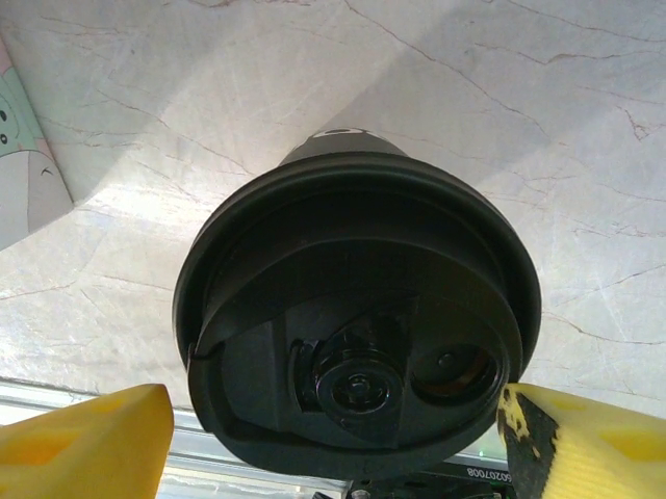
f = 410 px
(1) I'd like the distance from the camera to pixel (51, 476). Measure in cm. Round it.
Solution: Pixel (51, 476) sits about 6 cm away.
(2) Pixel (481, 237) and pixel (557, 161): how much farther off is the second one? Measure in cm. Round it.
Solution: By about 9 cm.
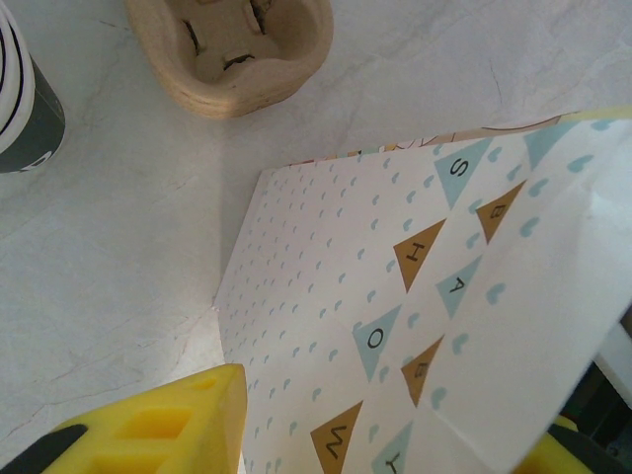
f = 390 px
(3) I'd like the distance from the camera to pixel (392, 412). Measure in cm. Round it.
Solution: Pixel (392, 412) sits about 7 cm away.
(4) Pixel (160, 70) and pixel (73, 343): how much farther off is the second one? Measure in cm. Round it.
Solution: By about 6 cm.
